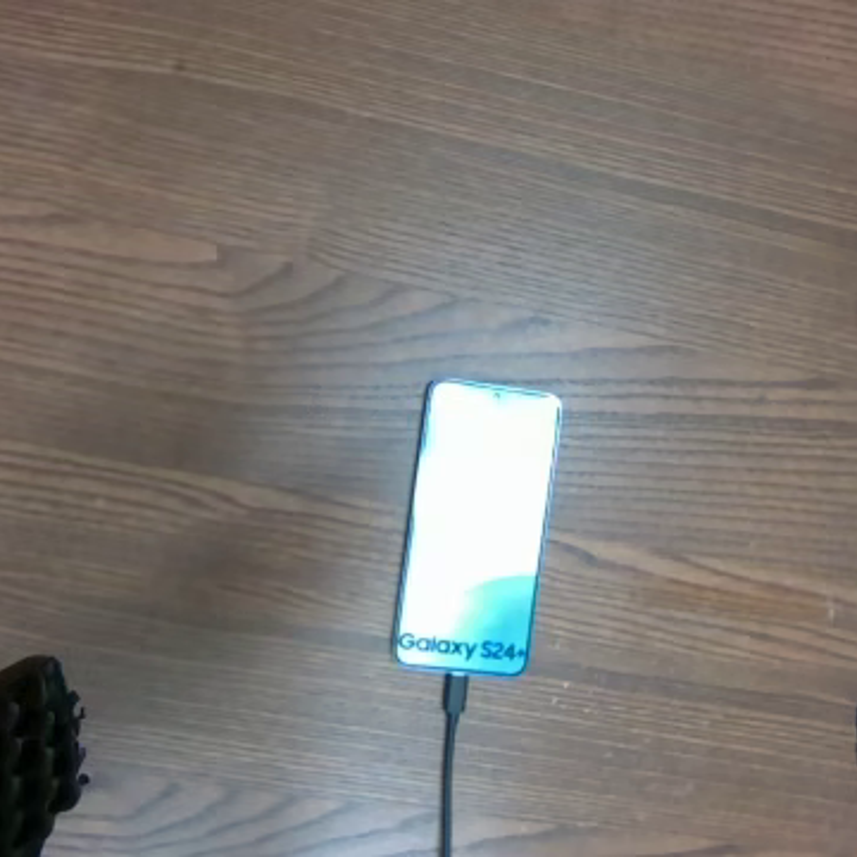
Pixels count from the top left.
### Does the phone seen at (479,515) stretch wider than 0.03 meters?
yes

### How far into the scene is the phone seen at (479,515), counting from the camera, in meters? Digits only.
0.426

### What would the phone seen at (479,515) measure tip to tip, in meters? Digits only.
0.157

